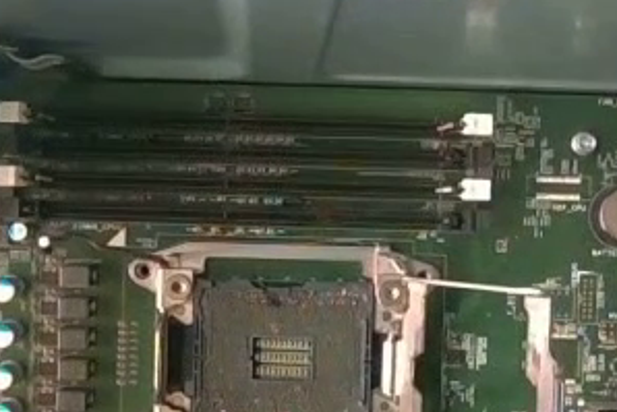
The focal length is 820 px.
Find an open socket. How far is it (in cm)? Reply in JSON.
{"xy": [272, 350], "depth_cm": 27.5}
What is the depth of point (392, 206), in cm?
27.5
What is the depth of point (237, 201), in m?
0.277
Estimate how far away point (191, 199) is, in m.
0.277
